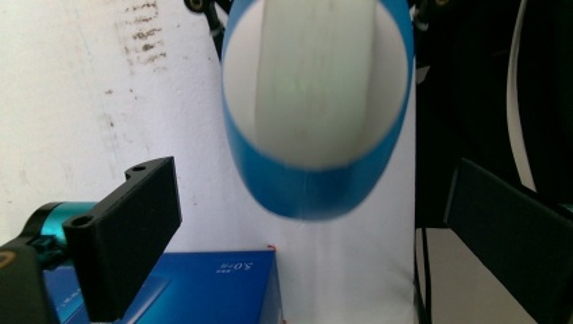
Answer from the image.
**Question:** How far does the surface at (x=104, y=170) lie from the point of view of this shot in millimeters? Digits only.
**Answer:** 300

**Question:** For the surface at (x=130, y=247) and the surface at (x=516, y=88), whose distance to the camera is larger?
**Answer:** surface at (x=516, y=88)

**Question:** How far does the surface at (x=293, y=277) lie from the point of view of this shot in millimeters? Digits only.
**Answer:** 305

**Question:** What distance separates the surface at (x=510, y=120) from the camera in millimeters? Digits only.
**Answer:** 327

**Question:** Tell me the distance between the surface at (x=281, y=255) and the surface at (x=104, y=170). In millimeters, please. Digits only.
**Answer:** 203

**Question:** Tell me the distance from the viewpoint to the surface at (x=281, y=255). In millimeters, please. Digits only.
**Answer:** 301

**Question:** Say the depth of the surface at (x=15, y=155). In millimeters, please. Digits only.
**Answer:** 307

